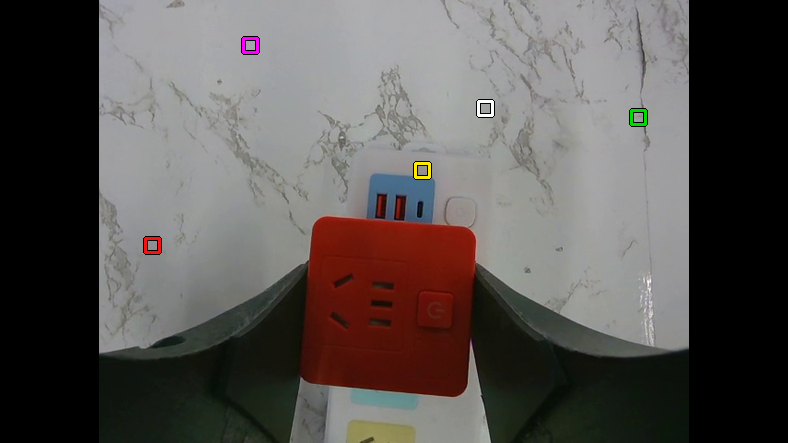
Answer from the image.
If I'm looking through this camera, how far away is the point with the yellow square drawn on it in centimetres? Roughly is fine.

19

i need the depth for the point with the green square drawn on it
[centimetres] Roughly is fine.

22

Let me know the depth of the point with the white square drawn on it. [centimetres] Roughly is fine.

22

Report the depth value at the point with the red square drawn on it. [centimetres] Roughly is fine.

22

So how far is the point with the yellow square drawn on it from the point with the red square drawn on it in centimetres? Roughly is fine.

17

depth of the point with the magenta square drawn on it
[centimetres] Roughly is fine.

23

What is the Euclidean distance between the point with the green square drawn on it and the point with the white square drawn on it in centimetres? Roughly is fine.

9

